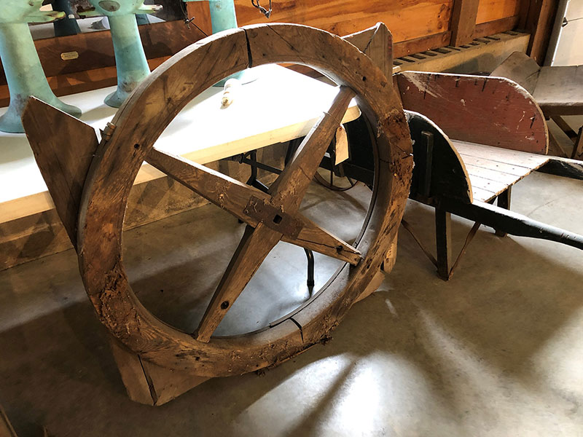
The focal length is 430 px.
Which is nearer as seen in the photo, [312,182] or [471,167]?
[471,167]

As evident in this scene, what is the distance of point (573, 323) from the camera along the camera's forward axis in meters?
1.58

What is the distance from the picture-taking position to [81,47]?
1.74m

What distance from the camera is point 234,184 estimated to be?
1.08 metres

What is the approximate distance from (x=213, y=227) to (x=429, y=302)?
1.16 metres

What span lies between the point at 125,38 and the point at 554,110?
90.0 inches

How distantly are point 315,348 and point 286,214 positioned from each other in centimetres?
60

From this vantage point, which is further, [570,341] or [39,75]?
[570,341]

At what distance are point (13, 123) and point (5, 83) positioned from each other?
54cm

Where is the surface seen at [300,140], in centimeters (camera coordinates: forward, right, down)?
(191, 4, -35)

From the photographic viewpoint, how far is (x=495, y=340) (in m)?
1.53

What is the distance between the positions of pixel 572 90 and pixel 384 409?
237cm

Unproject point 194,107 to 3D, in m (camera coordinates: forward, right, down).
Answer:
(1.40, -0.32, -0.37)

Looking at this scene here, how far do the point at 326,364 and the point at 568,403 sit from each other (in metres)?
0.75

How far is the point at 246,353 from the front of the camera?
130 centimetres

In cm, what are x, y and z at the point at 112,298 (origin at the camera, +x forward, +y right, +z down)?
(99, -42, 19)

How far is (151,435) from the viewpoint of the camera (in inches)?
50.2

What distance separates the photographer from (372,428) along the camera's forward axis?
49.9 inches

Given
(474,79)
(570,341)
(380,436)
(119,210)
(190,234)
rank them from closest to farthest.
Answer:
(119,210), (380,436), (570,341), (474,79), (190,234)

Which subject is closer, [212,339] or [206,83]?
[206,83]

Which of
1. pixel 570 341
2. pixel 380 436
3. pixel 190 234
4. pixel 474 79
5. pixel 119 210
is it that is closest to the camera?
pixel 119 210

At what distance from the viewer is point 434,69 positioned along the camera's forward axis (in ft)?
9.82

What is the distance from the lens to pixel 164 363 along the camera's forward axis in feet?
3.78
